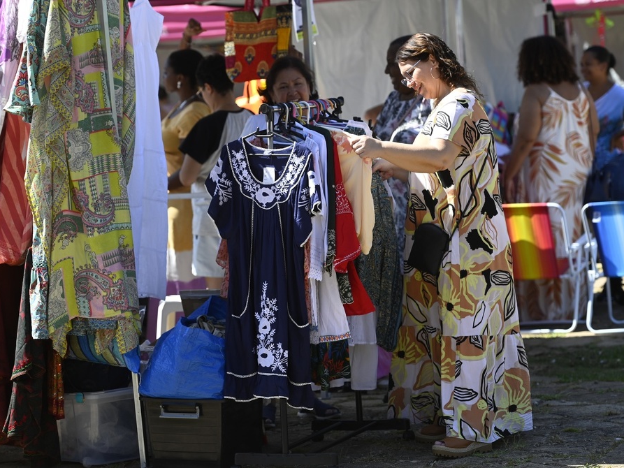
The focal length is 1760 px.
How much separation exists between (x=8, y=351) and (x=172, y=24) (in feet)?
32.0

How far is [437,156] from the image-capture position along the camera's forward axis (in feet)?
23.5

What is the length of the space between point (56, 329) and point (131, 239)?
53 cm

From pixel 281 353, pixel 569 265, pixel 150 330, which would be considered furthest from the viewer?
pixel 569 265

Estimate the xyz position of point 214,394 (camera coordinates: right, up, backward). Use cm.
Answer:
(-41, -68, -744)

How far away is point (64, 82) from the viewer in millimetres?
7302

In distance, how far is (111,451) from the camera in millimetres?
8023

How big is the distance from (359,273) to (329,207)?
0.83 m

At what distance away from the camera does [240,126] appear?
35.8 feet

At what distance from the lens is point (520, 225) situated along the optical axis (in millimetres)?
12777

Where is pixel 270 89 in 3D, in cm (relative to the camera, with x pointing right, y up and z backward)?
(-22, 76, -926)

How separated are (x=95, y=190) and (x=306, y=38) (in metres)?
2.57

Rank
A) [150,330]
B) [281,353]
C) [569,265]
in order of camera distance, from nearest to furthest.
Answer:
[281,353] → [150,330] → [569,265]

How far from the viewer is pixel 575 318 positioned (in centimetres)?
1313

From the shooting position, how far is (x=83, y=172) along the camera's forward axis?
7.32 metres

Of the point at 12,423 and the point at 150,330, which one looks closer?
the point at 12,423

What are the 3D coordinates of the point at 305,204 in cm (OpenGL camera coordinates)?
(-3, 12, -711)

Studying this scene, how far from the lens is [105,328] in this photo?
740 centimetres

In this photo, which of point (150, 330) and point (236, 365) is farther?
point (150, 330)

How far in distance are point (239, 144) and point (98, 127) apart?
592 millimetres

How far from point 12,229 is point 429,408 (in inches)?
83.9

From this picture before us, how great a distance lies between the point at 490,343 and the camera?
24.6ft

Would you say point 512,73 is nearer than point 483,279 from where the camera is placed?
No
